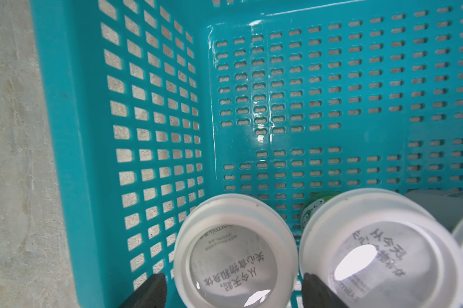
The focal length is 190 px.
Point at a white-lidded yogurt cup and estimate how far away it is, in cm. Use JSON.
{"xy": [235, 264], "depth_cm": 10.8}
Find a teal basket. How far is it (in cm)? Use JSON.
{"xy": [278, 101], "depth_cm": 15.8}
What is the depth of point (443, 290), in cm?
8.7
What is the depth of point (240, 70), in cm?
15.8
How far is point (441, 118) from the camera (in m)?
0.14
